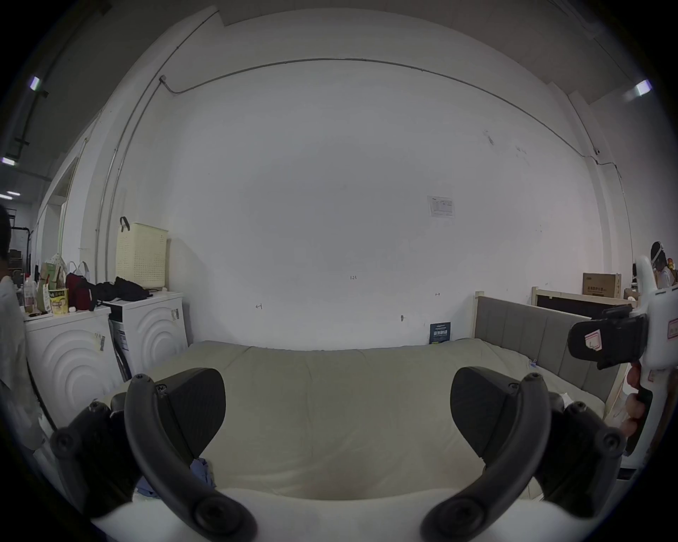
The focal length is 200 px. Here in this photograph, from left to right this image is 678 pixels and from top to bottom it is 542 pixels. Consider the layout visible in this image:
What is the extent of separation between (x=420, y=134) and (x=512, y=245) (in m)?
1.237

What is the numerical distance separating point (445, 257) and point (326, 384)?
1146 millimetres

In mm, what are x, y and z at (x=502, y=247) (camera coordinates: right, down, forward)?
(1380, -207, 1323)

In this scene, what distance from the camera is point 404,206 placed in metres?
1.319

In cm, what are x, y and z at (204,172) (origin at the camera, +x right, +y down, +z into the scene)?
(-110.9, -81.8, 128.5)

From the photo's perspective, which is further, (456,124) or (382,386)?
(456,124)

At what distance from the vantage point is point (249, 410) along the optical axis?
573 mm

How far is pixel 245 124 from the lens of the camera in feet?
4.231

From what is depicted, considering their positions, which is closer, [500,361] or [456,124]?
[500,361]

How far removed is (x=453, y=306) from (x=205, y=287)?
73.36 inches

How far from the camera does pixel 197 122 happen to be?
4.189ft

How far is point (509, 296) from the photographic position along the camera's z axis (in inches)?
52.18

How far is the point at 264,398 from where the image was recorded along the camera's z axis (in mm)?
662

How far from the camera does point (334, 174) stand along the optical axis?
1307 mm

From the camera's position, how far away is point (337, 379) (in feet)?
2.778

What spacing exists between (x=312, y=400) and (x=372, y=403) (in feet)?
0.761

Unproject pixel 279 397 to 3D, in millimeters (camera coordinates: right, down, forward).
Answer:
(-239, 506, 684)

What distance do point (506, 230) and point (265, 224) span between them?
195.5cm

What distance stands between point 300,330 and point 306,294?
25.0 cm

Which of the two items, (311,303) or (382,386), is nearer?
(382,386)

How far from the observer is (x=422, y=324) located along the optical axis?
132.0 centimetres
